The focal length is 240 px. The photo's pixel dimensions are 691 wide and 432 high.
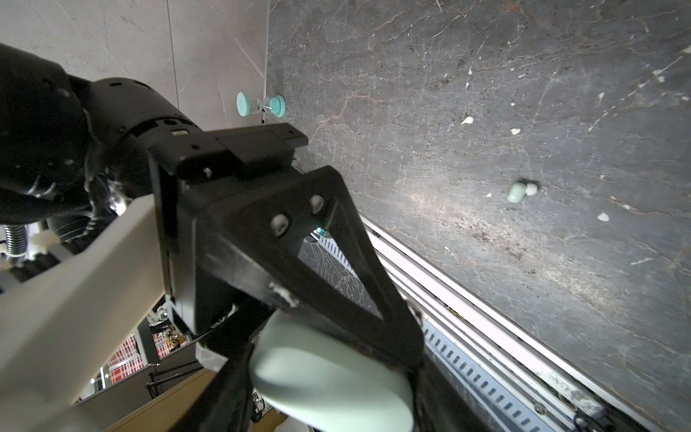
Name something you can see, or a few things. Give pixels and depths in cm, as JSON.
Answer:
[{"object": "case", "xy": [328, 377], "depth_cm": 7.6}]

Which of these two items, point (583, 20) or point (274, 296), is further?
point (583, 20)

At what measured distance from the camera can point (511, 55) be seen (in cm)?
25.7

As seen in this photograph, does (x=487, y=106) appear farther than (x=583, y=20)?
Yes

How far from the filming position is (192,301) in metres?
0.096

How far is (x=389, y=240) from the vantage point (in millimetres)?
428

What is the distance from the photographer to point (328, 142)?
483 millimetres

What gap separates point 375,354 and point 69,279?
0.093 metres

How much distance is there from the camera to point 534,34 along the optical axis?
9.50 inches

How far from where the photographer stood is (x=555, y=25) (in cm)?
23.0

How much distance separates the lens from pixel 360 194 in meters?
0.455

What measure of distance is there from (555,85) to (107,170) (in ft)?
1.214

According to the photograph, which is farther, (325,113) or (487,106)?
(325,113)

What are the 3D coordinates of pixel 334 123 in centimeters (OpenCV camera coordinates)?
(0.6, -16.6, 46.0)

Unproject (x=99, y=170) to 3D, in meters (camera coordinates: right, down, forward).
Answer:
(-0.119, -0.023, 0.124)

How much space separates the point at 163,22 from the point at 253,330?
0.631 metres

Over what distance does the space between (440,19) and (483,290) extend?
33.2 centimetres

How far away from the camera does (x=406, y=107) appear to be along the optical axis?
352 mm
